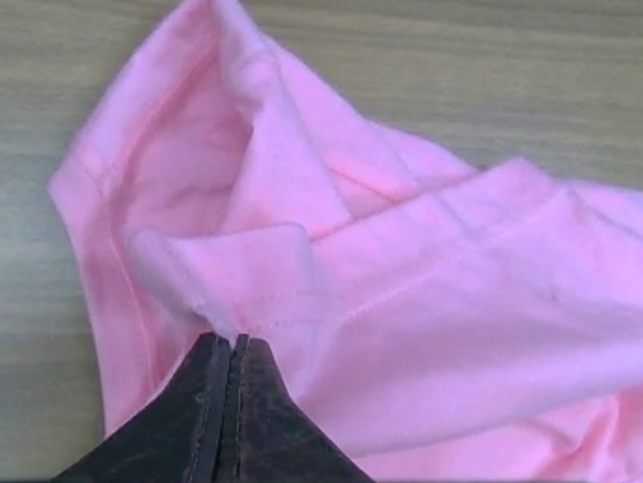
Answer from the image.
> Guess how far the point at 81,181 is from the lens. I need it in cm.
22.6
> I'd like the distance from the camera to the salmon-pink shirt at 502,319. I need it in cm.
24.9
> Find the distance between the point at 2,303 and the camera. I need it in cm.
22.5
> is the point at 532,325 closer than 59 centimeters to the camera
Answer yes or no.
Yes.
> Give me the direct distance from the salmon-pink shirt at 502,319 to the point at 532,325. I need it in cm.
1.1
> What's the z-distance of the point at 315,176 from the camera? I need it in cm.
23.1
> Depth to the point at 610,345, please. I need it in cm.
25.3
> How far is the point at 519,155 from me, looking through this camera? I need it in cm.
27.1
